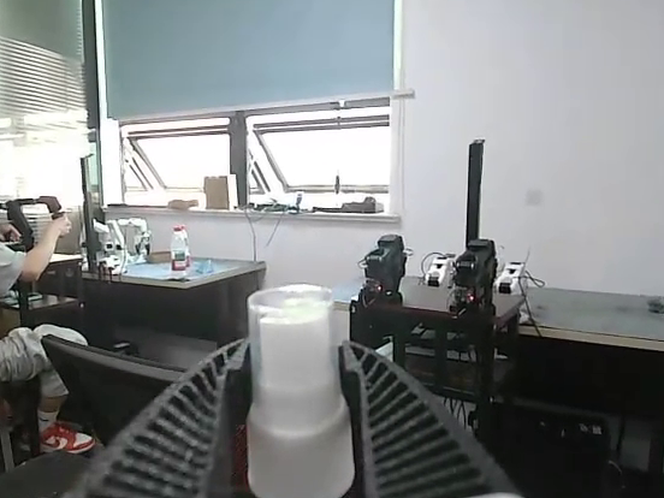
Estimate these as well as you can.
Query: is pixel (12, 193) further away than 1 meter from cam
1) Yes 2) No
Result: 1
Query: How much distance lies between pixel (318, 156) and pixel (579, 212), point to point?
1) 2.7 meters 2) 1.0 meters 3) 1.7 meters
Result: 2
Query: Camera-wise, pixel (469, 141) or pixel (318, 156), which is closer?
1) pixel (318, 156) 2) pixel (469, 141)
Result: 2
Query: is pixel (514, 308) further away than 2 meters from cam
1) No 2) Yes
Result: 1
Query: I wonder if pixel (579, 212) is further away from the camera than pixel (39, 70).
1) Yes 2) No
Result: 2
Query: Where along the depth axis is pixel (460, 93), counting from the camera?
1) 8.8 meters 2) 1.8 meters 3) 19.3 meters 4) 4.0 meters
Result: 2
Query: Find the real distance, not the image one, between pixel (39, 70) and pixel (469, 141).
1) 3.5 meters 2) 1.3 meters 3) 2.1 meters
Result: 3
